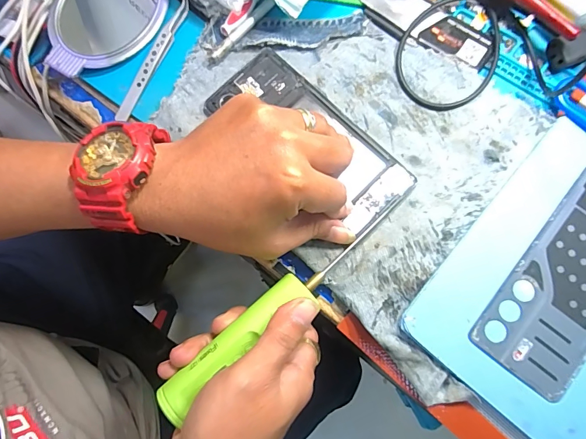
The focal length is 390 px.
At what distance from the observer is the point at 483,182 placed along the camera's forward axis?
29.8cm

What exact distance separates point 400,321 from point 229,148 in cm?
16.7

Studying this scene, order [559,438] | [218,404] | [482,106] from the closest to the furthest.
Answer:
1. [218,404]
2. [559,438]
3. [482,106]

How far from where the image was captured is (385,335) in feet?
0.889

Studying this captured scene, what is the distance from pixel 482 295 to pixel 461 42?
0.200m

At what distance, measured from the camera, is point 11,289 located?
47.4cm

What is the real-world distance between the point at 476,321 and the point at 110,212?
0.824 ft

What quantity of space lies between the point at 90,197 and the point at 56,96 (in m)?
0.161

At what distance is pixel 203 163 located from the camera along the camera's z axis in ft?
0.740

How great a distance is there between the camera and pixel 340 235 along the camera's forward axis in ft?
0.904

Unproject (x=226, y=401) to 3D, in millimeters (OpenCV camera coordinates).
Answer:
(-37, 101, 211)

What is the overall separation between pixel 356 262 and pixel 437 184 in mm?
86

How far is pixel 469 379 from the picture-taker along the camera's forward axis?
26.6 centimetres

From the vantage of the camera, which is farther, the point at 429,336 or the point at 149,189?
the point at 429,336

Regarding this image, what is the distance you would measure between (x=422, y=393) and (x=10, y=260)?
1.650 feet

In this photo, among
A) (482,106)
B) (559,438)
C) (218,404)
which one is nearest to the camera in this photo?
(218,404)

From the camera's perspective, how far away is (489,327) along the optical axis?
273mm

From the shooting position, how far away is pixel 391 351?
0.271m

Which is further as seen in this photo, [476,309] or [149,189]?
[476,309]

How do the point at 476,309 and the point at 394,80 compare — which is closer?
the point at 476,309

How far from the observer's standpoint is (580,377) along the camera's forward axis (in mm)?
268

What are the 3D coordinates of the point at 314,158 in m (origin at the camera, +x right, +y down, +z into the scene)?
(0.012, -0.036, 0.230)

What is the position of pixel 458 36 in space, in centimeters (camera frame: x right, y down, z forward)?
(13.2, -14.7, 31.8)
